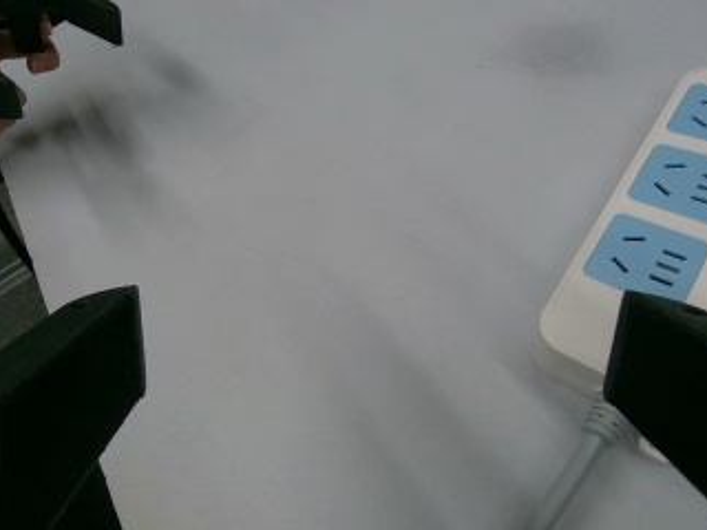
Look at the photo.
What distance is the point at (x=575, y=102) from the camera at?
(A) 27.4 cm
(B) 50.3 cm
(A)
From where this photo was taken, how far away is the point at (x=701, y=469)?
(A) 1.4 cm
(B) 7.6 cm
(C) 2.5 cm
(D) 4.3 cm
(B)
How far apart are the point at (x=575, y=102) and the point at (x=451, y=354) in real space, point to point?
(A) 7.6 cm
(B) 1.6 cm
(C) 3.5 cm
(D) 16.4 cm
(D)
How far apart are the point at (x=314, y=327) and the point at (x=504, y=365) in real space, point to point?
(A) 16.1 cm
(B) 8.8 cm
(B)
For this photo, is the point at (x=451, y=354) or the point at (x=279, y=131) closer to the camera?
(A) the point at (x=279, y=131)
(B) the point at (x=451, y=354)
(B)
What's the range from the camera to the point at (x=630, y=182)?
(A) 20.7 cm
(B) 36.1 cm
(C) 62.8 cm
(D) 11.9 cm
(A)
